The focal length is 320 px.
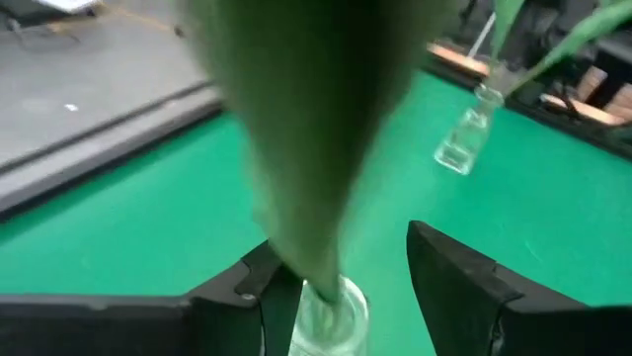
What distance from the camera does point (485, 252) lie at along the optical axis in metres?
0.38

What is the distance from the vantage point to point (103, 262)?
0.991ft

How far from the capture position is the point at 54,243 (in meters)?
0.31

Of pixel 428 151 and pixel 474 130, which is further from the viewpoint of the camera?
pixel 428 151

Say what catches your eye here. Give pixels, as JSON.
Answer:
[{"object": "green leaf", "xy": [307, 148]}]

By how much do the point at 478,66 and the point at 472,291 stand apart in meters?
0.78

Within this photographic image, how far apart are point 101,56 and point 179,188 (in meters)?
2.35

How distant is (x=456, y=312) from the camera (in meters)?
0.07

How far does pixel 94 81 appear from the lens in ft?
6.36

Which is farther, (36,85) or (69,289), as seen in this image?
(36,85)

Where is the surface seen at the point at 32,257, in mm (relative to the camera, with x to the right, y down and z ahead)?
(-268, 71, 296)

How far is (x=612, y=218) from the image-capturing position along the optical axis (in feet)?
1.47

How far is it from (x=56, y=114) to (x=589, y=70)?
2183mm

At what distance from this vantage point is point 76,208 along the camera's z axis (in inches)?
13.39

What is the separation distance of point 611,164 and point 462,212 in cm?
34.4

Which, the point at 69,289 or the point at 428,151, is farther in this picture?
the point at 428,151

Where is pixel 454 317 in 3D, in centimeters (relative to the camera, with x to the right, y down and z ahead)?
(2.9, 2.9, 6.8)

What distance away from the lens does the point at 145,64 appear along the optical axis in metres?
2.15
